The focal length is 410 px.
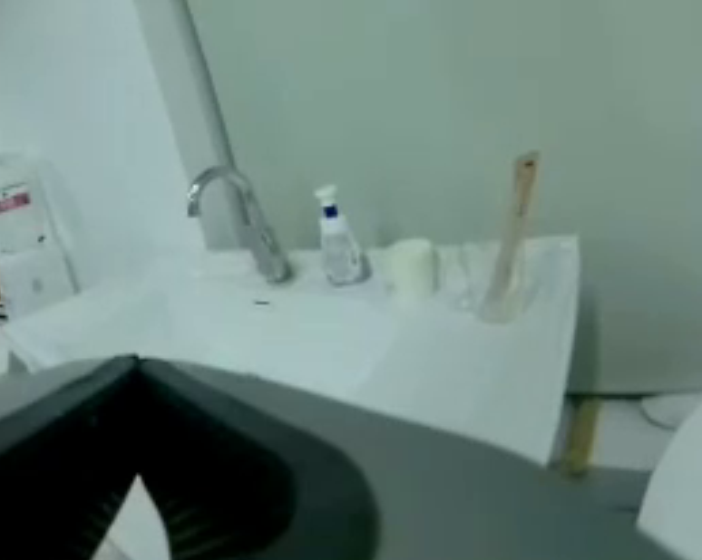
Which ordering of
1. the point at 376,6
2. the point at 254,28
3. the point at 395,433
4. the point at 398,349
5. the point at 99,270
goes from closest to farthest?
1. the point at 395,433
2. the point at 398,349
3. the point at 376,6
4. the point at 254,28
5. the point at 99,270

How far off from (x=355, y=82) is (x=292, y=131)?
19.6cm

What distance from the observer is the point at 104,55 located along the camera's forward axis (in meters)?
0.88

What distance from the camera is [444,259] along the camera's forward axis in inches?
27.40

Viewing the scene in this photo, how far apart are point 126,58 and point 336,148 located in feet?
1.98

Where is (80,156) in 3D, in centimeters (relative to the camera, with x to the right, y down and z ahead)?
(-91.2, -40.3, 116.4)

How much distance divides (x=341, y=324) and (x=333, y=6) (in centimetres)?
59.7

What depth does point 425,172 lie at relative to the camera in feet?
2.67

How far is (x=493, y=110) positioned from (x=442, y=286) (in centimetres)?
30.9

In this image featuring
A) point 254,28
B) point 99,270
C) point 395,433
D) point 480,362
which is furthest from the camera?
point 99,270

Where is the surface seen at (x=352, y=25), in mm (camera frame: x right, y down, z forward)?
(36, -479, 730)

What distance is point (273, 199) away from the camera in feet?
3.36

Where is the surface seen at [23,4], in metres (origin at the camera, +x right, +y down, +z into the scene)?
(-1.183, -1.041, 0.979)

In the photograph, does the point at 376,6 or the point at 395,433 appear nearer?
the point at 395,433

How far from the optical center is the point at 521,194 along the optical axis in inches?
18.80

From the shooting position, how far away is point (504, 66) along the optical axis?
2.174ft

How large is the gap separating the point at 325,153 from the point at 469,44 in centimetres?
37.0

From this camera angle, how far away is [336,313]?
67.6 centimetres

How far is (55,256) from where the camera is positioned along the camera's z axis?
148.3 centimetres

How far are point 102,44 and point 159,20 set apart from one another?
0.735 ft

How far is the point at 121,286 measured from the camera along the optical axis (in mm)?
942
